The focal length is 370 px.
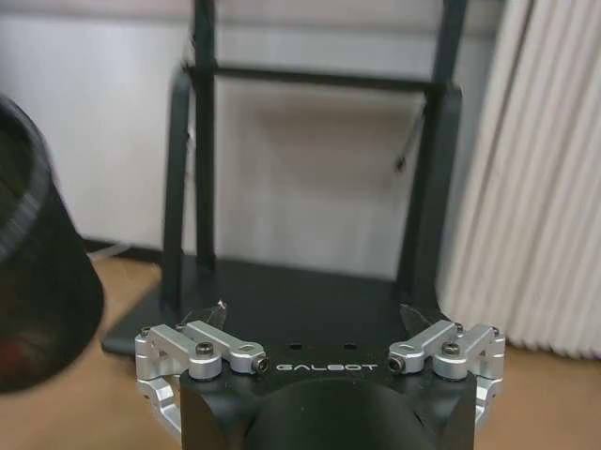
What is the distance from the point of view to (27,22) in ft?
3.252

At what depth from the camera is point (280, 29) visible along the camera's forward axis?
0.887 m

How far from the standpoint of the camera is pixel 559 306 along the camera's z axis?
0.822m

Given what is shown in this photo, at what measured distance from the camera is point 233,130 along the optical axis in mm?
989

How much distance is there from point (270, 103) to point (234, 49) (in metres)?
0.161

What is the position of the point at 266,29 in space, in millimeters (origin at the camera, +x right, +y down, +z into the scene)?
(-71, -485, 893)

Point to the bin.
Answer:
(41, 280)

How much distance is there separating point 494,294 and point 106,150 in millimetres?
1105

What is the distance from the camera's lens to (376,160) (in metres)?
0.944

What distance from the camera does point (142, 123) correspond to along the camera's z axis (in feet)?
3.366

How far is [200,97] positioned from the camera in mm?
832

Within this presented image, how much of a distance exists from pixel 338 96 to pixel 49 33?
0.804 metres

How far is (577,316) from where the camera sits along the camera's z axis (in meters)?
0.817

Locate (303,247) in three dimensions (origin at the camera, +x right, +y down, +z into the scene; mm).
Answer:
(25, 58, 1058)

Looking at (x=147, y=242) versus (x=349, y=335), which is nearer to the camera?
(x=349, y=335)

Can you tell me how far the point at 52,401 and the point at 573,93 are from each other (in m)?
1.130

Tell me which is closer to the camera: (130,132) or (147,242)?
(130,132)

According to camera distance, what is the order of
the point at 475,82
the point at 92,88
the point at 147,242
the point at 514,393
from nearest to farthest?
the point at 514,393
the point at 475,82
the point at 92,88
the point at 147,242
